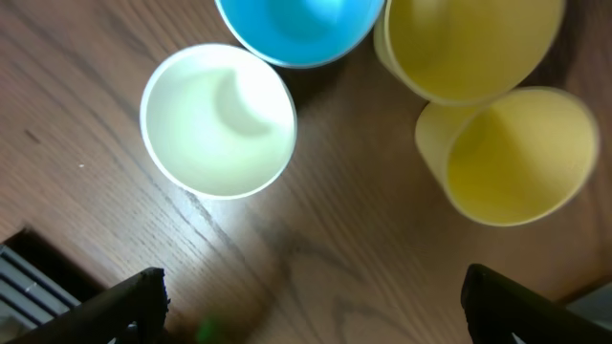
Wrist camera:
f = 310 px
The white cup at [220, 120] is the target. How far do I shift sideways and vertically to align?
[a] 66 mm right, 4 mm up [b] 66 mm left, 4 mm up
b
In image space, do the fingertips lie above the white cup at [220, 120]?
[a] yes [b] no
b
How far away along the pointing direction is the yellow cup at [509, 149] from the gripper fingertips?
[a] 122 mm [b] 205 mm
a
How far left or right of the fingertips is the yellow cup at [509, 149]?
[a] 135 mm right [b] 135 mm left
a
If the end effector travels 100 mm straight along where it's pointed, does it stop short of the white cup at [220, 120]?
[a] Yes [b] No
a
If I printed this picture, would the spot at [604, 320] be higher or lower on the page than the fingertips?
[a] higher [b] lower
b
